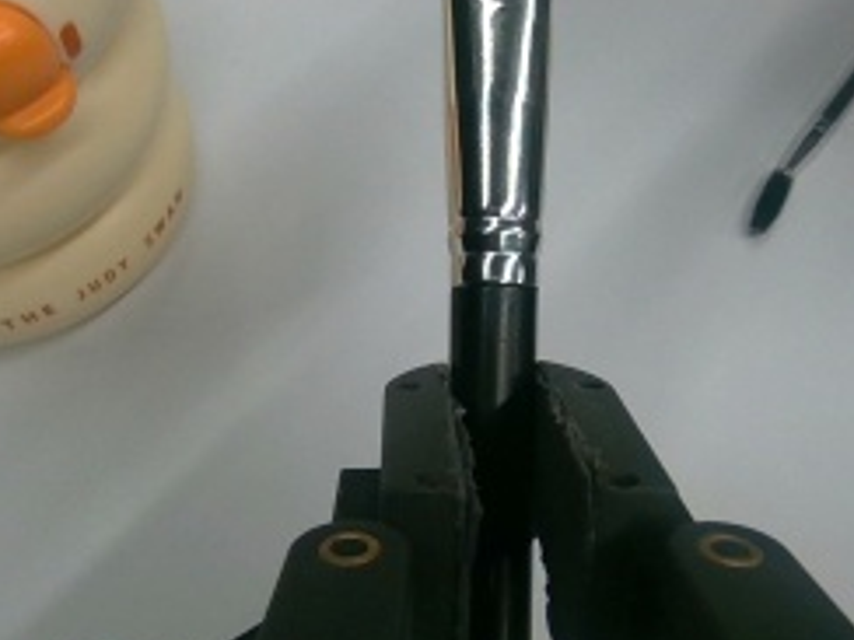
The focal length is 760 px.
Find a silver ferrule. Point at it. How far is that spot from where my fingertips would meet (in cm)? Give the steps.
Where the fingertips would meet: pixel (492, 431), depth ≈ 11.4 cm
Silver ferrule: pixel (491, 169), depth ≈ 8.7 cm
Forward = object depth − fingertip depth = 8.7 − 11.4 = -2.7 cm
Right of the fingertips ≈ -0.2 cm
Down from the fingertips ≈ -3.2 cm
Distance = √(forward² + right² + down²) = √((-2.7)² + (-0.2)² + (-3.2)²) = 4.2 cm
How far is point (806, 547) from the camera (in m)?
0.202
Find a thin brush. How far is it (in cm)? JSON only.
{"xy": [778, 180], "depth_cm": 23.8}
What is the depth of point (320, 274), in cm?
21.2
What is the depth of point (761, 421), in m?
0.214
